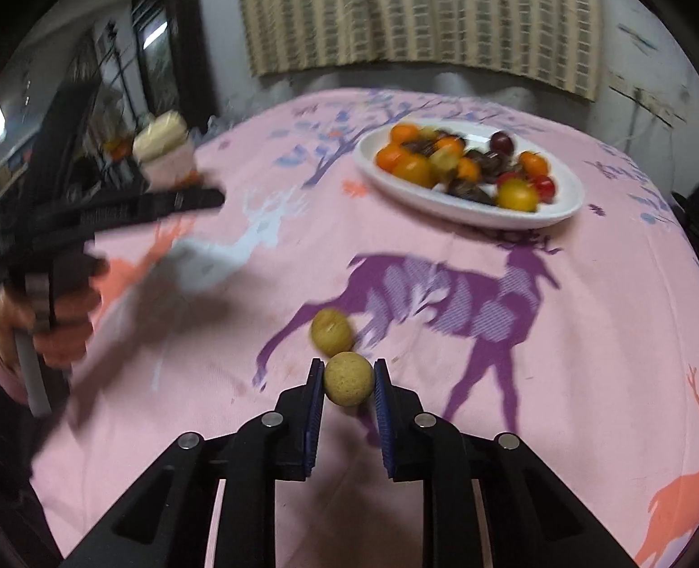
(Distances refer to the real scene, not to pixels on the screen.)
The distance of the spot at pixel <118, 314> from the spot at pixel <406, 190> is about 0.289 m.
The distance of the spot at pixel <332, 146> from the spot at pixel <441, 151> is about 0.217 m.
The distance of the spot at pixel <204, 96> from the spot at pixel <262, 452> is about 1.772 m.
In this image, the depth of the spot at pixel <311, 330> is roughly 0.150 m.
